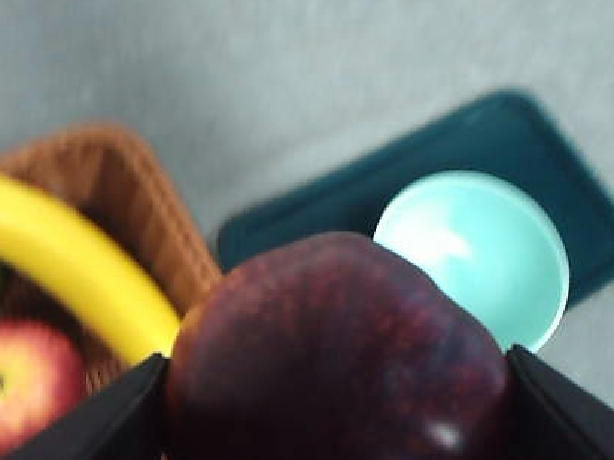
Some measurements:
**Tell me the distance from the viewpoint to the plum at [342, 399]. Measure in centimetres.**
The z-distance from the camera to the plum at [342, 399] is 9.4 cm.

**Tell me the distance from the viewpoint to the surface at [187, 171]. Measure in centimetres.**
The z-distance from the camera to the surface at [187, 171] is 46.8 cm.

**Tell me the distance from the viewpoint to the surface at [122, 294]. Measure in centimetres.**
The z-distance from the camera to the surface at [122, 294] is 38.0 cm.

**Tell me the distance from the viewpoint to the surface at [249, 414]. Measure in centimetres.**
The z-distance from the camera to the surface at [249, 414] is 9.7 cm.

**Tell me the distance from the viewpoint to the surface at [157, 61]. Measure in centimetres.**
The z-distance from the camera to the surface at [157, 61] is 49.7 cm.

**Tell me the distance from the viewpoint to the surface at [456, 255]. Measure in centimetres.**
The z-distance from the camera to the surface at [456, 255] is 45.4 cm.

